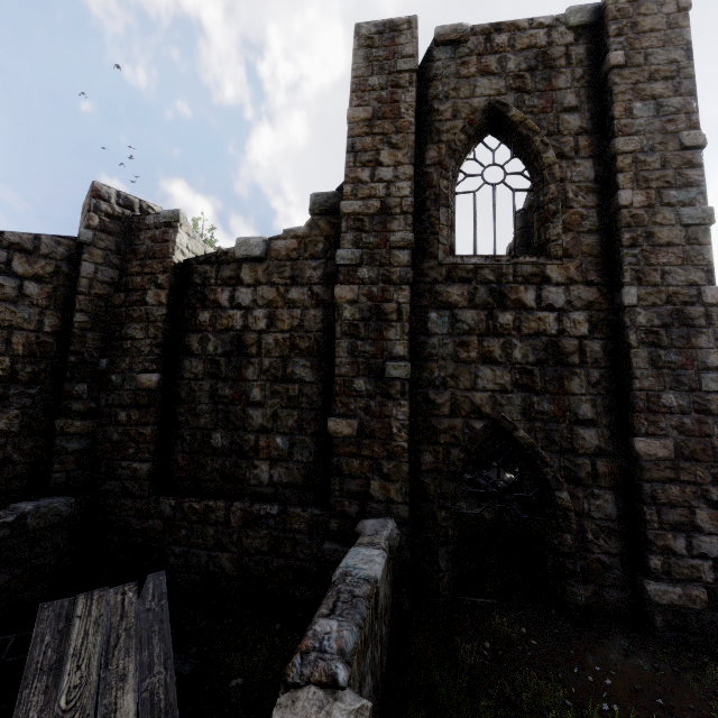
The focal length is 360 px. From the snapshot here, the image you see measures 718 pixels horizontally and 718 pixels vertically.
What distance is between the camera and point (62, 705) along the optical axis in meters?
3.81

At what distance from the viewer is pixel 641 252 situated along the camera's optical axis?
576 centimetres

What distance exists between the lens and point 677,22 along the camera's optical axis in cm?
625

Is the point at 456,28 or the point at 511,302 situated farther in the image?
the point at 456,28

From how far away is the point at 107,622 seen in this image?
4.59m

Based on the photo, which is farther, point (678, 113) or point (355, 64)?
point (355, 64)

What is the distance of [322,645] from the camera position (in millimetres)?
2541

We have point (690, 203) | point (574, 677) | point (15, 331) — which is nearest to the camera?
point (574, 677)

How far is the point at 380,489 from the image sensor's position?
5.82m

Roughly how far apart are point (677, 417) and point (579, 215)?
3.64 metres

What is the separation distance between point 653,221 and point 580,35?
4120 mm

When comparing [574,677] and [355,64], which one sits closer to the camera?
[574,677]

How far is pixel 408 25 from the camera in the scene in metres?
7.15

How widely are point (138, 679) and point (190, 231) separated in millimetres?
7426

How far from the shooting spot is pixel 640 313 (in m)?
5.62

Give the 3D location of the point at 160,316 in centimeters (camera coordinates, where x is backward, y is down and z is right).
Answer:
(-703, -82, -388)

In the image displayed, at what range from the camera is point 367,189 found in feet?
21.9

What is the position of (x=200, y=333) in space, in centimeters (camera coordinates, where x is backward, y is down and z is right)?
(-715, -50, -316)

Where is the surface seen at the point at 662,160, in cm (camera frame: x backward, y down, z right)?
(-594, -328, 502)

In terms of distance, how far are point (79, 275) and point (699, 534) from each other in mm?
11157

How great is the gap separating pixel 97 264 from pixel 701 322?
1063 cm

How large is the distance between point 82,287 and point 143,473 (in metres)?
3.76

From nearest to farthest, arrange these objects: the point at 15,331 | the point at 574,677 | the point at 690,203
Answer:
the point at 574,677, the point at 690,203, the point at 15,331
